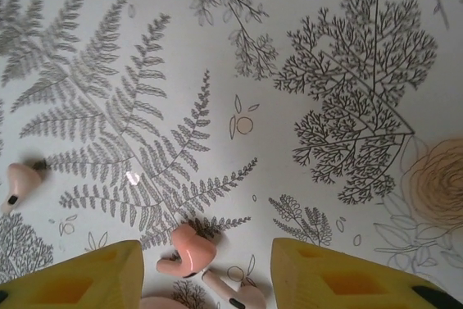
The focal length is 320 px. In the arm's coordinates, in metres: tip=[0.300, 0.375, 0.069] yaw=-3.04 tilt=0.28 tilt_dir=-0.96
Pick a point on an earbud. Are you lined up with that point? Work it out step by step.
Earbud: pixel (196, 251)
Going straight down, the gripper lands at: (221, 187)
Offset right in the picture ~ -0.011 m
Offset up in the picture ~ -0.026 m
Picture right, in the arm's axes = (cos(yaw), sin(yaw)) = (cos(-3.04), sin(-3.04)) = (-0.995, -0.101)
Picture up, in the arm's axes = (-sin(yaw), cos(yaw)) = (0.101, -0.995)
Move = offset right * picture right + offset up * picture up = -0.011 * (-0.995, -0.101) + (-0.026) * (0.101, -0.995) = (0.008, 0.027) m
Goal = tip + move = (0.300, 0.375) + (0.008, 0.027) = (0.308, 0.402) m
Length of the move = sqrt(0.008**2 + 0.027**2) = 0.028 m
Lined up (within 0.02 m)? 0.028 >= 0.02, so no
